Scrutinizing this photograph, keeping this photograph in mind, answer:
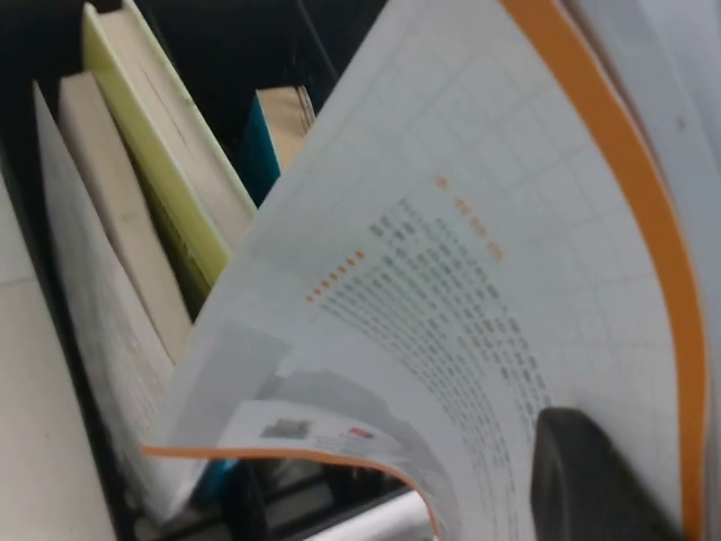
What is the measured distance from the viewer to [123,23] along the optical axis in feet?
1.16

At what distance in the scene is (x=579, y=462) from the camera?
0.09m

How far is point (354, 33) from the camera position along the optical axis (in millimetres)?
440

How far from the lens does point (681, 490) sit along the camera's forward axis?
0.278 feet

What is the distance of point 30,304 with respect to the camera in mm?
557

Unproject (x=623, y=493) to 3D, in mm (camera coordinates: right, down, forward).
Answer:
(32, 26, 82)

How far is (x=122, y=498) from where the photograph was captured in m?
0.50

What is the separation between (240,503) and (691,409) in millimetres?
442

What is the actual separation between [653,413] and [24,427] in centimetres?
51.8

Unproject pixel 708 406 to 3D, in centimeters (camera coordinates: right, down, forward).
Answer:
(4.2, 1.5, 8.2)

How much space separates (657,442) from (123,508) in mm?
481

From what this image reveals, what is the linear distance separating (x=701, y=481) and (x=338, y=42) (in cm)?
40.3

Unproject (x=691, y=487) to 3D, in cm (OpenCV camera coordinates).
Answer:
(4.1, 2.5, 8.4)

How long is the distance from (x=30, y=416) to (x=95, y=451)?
5.6 cm

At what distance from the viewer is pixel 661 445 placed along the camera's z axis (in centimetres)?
8.9

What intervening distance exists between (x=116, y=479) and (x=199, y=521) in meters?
0.07

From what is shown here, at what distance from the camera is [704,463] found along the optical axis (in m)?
0.08

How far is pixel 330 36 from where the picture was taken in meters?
0.44
